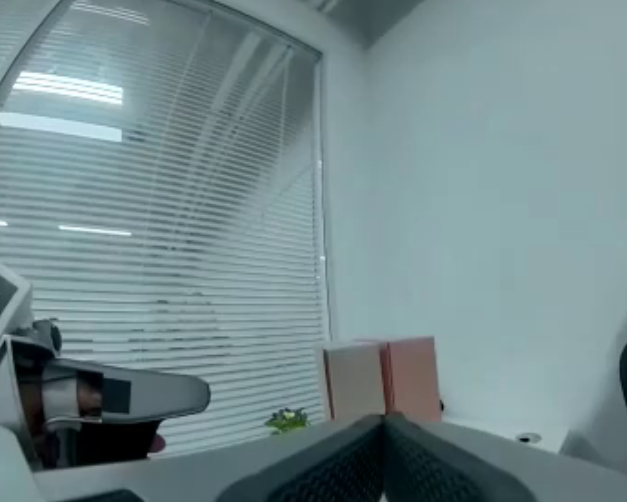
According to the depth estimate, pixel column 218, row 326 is 0.737 meters from the camera.
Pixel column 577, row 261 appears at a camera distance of 0.486 meters.
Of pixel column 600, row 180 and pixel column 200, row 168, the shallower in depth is pixel column 600, row 180.
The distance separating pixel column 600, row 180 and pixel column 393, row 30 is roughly 1.322 meters.
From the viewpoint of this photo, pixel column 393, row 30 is 1.241 meters away.
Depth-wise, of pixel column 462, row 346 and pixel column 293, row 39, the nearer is pixel column 462, row 346.
